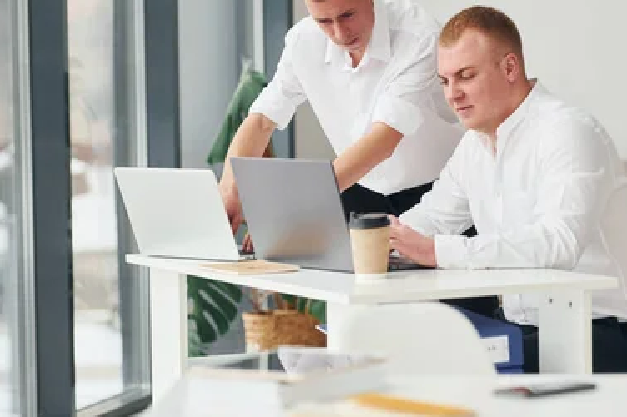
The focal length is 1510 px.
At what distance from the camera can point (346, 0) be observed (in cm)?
444

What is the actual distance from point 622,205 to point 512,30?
1.75 feet

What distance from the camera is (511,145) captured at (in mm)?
3897

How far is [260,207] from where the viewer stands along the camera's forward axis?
388 centimetres

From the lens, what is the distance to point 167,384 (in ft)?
14.2

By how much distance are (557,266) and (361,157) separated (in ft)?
3.10

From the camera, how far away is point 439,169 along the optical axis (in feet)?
16.4

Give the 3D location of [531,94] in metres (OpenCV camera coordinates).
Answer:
(0.57, -0.30, 3.91)

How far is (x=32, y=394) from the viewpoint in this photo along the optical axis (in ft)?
17.0

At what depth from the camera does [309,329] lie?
19.8ft

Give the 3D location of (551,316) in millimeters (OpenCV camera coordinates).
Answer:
(552, 250, 3489)

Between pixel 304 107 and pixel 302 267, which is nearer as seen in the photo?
pixel 302 267

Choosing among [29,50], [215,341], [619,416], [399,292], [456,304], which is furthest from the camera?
[215,341]

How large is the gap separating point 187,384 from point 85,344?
3315 millimetres

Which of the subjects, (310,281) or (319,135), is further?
(319,135)

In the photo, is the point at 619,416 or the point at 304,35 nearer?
the point at 619,416

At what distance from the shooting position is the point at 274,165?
12.3 ft

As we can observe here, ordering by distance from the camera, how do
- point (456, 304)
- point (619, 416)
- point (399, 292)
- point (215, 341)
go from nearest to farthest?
point (619, 416), point (399, 292), point (456, 304), point (215, 341)

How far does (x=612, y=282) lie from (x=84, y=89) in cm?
265

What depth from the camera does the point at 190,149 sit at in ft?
20.8

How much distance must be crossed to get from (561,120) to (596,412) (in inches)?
68.4

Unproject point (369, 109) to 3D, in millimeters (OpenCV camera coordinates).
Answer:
(180, -319, 4854)

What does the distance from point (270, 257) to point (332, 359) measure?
65.2 inches
